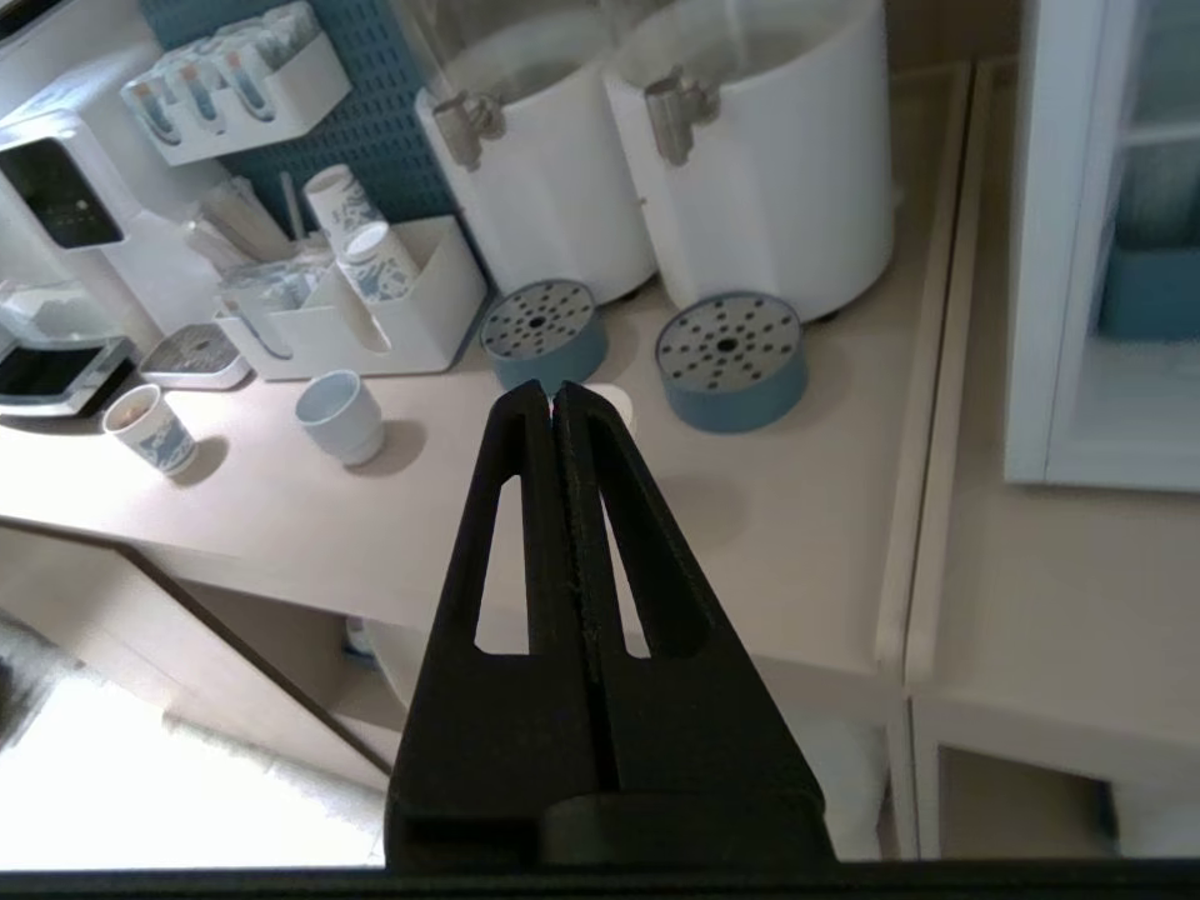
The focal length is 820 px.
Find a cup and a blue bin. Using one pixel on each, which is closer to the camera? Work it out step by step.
Cup: pixel (334, 410), depth ≈ 83.8 cm
Blue bin: pixel (1189, 291), depth ≈ 49.3 cm
Depths: 49.3 < 83.8
Closer: blue bin
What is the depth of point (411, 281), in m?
0.845
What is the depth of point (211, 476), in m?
0.929
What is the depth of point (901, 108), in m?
0.834
